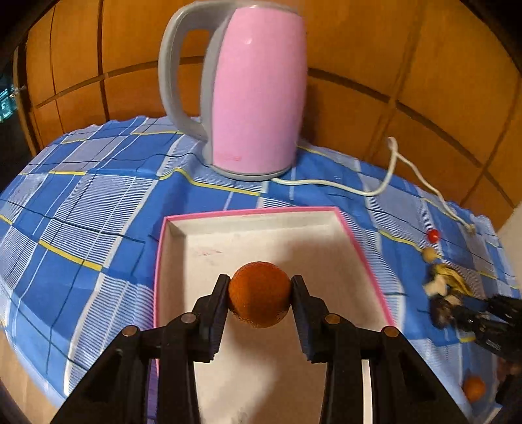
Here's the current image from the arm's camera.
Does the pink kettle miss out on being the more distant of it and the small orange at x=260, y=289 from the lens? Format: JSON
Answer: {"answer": "no"}
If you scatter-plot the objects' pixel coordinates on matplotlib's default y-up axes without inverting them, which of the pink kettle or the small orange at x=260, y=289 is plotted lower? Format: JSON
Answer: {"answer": "the pink kettle"}
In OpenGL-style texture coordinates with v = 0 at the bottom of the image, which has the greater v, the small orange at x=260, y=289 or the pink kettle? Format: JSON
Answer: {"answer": "the pink kettle"}
